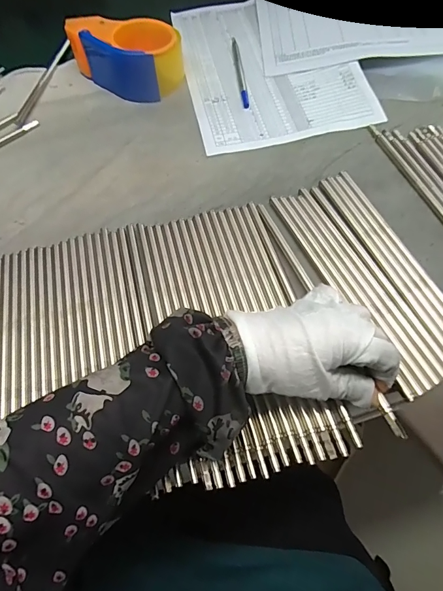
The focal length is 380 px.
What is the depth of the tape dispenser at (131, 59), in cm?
47.3
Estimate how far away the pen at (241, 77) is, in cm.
48.2
